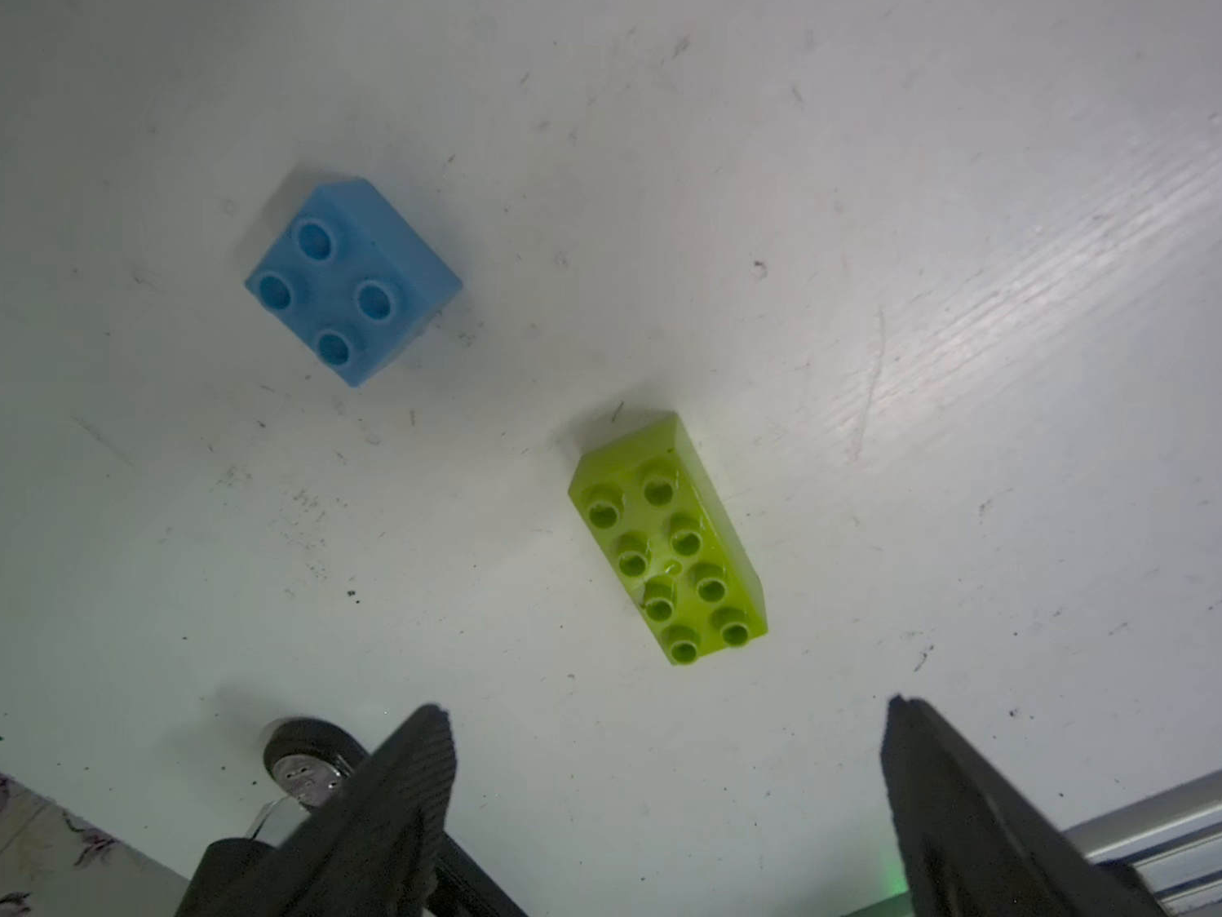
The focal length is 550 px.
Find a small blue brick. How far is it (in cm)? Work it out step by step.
Location: (349, 279)
Edges: (296, 335), (405, 221)
Span in the image = √((405 − 296)² + (335 − 221)²) = 158 px
Real span ≈ 3.5 cm
Depth = focal length × real span ÷ span in the image = 550 × 3.5 ÷ 158 = 12.2 cm
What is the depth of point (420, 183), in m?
0.13
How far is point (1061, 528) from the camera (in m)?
0.16
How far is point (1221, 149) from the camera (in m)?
0.12
